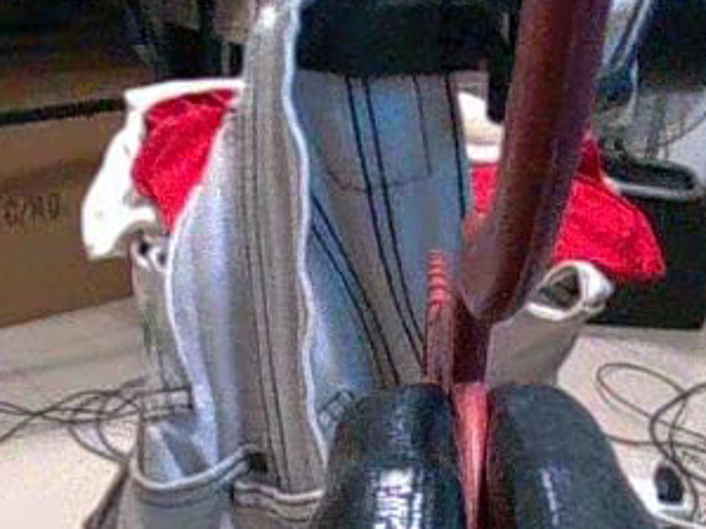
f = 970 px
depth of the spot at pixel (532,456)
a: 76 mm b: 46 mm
a
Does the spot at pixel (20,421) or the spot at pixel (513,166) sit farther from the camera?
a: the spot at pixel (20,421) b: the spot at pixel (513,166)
a
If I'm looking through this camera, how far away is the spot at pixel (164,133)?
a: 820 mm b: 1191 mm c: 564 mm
a
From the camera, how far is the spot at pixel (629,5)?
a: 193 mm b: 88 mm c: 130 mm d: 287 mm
d
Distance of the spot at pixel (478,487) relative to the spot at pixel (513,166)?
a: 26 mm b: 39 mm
a
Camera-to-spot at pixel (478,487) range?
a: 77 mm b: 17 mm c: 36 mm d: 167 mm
a
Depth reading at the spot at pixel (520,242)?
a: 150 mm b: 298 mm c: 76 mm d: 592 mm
c
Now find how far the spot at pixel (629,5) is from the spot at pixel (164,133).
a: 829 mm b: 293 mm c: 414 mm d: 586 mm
d
